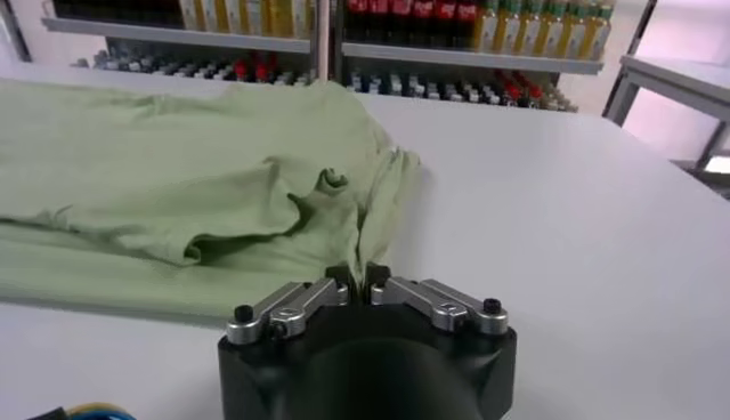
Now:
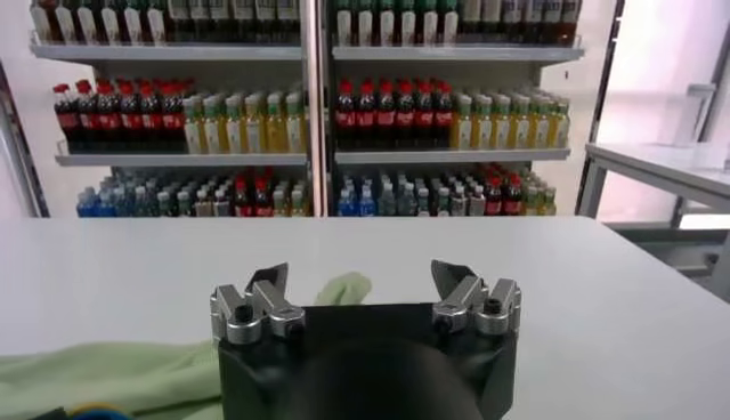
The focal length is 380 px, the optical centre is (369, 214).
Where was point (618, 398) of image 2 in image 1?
[578, 277]
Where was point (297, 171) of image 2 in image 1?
[301, 64]
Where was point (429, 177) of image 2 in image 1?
[443, 83]
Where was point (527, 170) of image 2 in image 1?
[552, 86]
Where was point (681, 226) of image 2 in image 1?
[707, 168]
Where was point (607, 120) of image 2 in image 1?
[650, 36]
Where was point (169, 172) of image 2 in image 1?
[167, 52]
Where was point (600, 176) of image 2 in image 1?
[630, 94]
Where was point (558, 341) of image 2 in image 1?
[528, 220]
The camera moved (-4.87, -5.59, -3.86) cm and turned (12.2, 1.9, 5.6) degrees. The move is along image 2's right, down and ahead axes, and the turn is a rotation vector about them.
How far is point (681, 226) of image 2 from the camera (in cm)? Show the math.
Match in image 1: (707, 168)
Lens distortion: small
With the camera's turn undone = (707, 168) rotated by (-12.2, -1.9, -5.6) degrees = (679, 218)
Shift in y = 218 − 226 = -8 px, too small to triangulate
Depth by eye ≈ 230.2 cm
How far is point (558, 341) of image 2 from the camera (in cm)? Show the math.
Match in image 1: (528, 220)
Lens distortion: small
With the camera's turn undone = (528, 220) rotated by (-12.2, -1.9, -5.6) degrees = (520, 286)
Shift in y = 286 − 341 = -55 px
Pixels from centre = 286 − 214 = 72 px
Depth = (focal length × move down − pixels from centre × move ahead) ÷ shift = (380 × (-5.59) − 72 × (-3.86)) ÷ (-55) = (-2124.2 − (-277.92)) ÷ (-55) = -1846.28 ÷ (-55) = 33.6 cm
